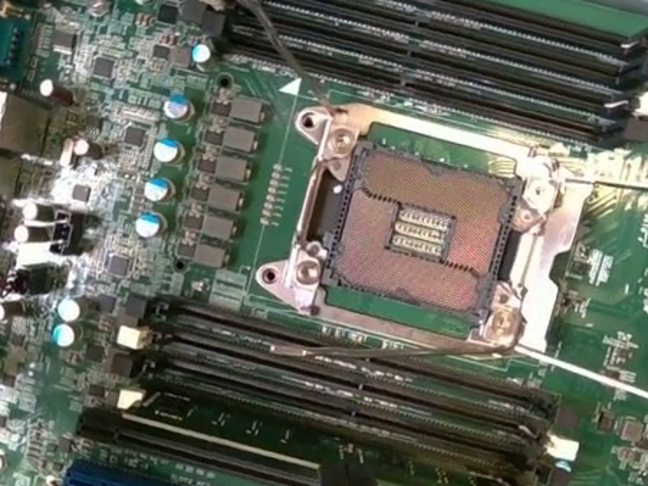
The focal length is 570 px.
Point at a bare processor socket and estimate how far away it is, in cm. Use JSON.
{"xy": [410, 229], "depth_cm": 19.9}
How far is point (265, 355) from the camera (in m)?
0.200
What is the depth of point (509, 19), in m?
0.191
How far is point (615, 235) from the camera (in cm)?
19.7
